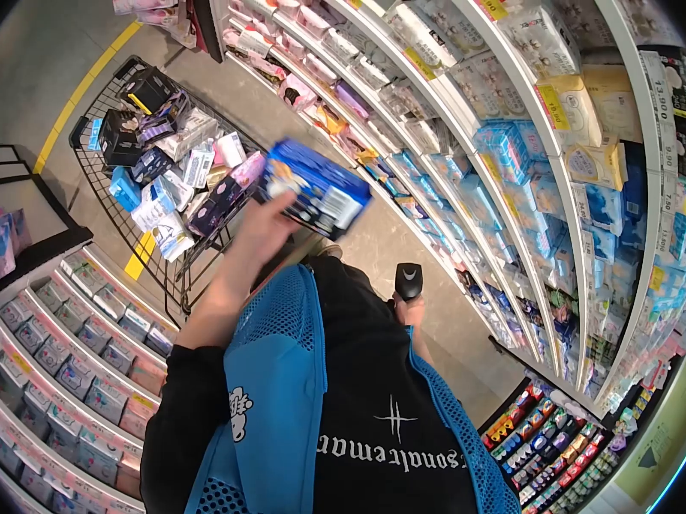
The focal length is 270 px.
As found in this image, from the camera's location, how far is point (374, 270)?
1664mm

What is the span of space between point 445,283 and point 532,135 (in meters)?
1.544

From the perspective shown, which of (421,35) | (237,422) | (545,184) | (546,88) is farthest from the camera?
(545,184)

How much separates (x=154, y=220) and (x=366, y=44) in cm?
73.1

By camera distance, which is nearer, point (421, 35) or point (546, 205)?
point (421, 35)

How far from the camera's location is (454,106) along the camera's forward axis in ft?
1.696

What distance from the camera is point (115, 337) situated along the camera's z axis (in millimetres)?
822

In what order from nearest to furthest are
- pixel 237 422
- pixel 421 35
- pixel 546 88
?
pixel 237 422 < pixel 546 88 < pixel 421 35

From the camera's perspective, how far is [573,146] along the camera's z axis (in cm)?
31.0

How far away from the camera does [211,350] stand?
0.330 meters

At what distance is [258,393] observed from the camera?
0.201 m

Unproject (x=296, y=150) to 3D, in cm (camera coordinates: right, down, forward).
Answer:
(-6.1, -14.2, 32.9)

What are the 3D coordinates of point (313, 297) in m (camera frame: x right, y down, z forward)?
(-0.047, 0.065, 0.414)

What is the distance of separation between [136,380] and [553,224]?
165.9 centimetres

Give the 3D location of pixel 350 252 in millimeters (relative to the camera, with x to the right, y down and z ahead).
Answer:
(44, -29, 1559)

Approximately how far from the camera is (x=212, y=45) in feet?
2.833

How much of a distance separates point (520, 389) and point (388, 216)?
3.734m

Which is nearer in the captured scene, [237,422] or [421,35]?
[237,422]

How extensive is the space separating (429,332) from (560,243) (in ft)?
5.062

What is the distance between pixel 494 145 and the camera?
1.635 feet

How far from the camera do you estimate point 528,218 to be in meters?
0.605

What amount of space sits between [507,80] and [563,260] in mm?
575
